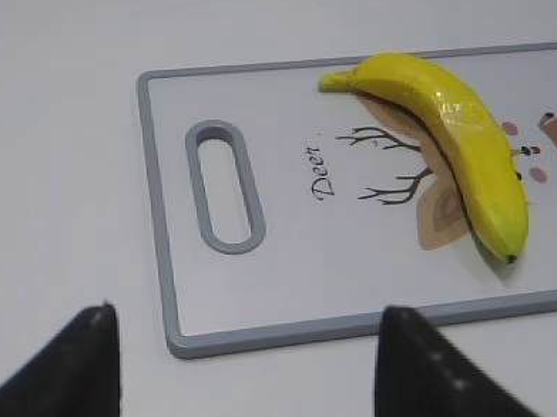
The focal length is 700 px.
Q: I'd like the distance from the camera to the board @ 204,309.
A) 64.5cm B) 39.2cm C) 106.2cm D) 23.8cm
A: B) 39.2cm
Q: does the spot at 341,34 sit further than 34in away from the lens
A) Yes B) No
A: B) No
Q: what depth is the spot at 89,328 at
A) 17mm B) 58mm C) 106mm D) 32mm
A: C) 106mm
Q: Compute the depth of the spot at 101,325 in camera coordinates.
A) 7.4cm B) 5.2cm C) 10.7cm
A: C) 10.7cm
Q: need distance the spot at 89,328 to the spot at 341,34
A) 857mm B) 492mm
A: B) 492mm
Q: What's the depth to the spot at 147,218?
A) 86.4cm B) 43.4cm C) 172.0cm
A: B) 43.4cm
